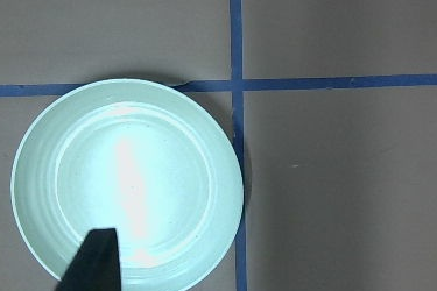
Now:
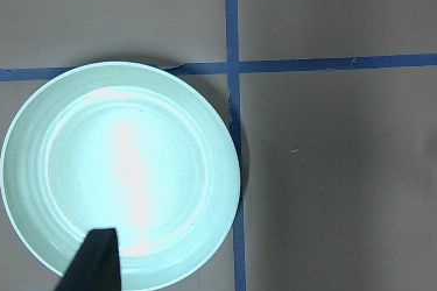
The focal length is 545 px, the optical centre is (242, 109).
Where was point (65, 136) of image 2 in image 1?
[75, 150]
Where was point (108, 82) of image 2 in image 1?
[117, 98]
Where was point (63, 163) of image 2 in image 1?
[72, 176]
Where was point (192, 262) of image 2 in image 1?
[196, 273]
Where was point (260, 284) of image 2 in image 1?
out of view
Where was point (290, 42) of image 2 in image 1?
[292, 62]
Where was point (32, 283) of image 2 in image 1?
out of view
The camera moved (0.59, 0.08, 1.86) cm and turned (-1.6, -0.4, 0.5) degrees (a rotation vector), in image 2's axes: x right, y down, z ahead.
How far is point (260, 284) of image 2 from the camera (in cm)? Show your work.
Same point in image 1: out of view, so can't triangulate
Depth by eye ≈ 48.6 cm
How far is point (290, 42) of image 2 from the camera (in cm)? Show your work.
Same point in image 1: (292, 62)
Lens distortion: small
With the camera's turn undone = (292, 62) rotated by (1.6, 0.4, -0.5) degrees = (296, 46)
Parallax in x = 296 − 290 = 6 px, too small to triangulate
Depth by eye ≈ 44.7 cm
